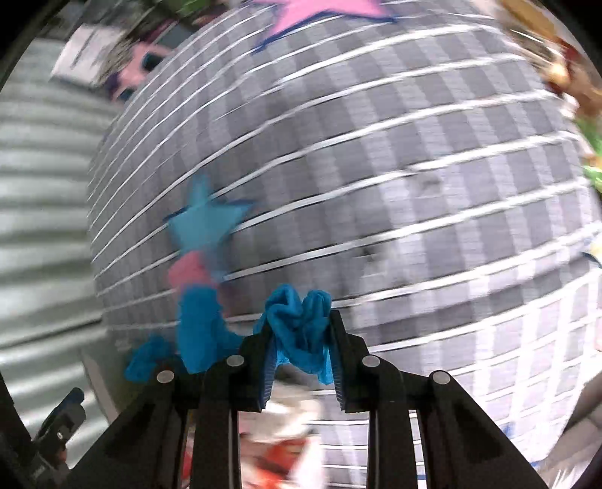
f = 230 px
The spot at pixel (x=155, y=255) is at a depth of 10.3 inches.
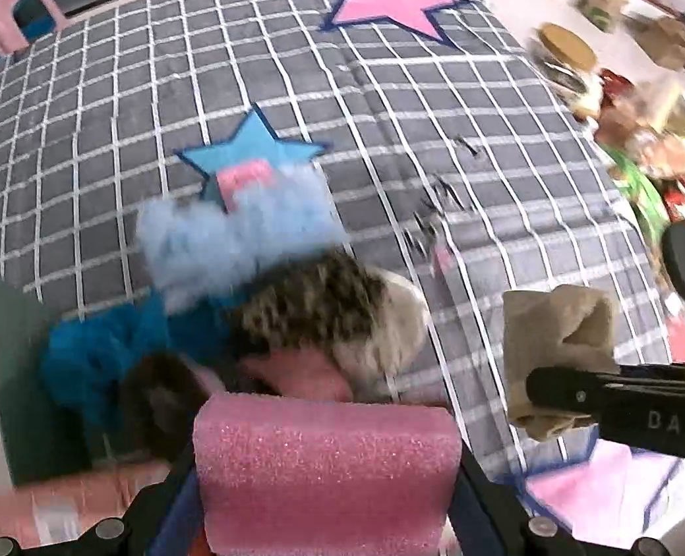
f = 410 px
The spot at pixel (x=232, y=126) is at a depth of 18.0 inches.
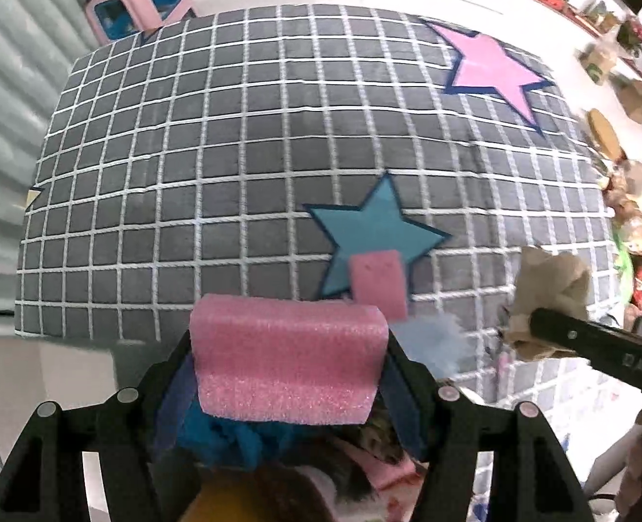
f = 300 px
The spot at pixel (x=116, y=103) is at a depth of 8.6 inches.
